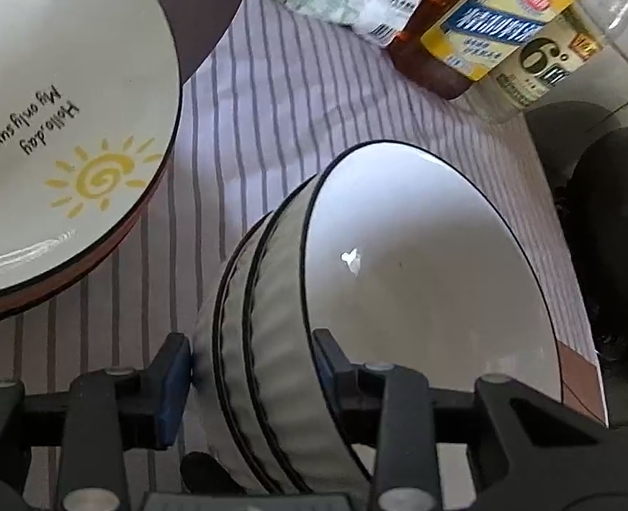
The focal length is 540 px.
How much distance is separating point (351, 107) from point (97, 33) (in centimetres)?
19.3

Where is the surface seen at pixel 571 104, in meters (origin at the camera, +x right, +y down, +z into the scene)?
(0.315, -0.176, 0.581)

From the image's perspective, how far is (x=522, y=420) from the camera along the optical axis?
8.9cm

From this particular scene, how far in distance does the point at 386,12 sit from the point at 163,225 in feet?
0.81

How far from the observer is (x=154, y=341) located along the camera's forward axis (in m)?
0.22

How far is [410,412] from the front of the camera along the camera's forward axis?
8.8 centimetres

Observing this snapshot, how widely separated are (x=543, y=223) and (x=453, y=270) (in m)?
0.34

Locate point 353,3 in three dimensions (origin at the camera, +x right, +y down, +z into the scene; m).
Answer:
(0.032, -0.178, 0.355)

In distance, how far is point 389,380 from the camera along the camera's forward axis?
10.2 cm

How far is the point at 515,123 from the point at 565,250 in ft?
0.47

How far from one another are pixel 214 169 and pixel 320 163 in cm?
7.6

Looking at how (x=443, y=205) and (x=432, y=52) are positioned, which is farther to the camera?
(x=432, y=52)

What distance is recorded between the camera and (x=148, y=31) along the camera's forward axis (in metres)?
0.22

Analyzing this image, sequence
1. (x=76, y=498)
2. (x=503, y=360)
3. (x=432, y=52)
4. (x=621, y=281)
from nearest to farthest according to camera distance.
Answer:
(x=76, y=498), (x=503, y=360), (x=432, y=52), (x=621, y=281)

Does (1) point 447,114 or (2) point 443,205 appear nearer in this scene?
(2) point 443,205

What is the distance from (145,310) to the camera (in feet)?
0.72

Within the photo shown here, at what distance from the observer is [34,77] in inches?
8.13

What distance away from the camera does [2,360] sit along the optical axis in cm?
17.1

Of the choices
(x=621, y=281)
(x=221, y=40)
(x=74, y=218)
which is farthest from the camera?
(x=621, y=281)

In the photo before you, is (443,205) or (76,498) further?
(443,205)

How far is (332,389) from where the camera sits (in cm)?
11.3

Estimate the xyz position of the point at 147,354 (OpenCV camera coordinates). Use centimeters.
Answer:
(-6.7, 4.1, 21.1)

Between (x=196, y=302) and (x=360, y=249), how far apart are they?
0.263 feet
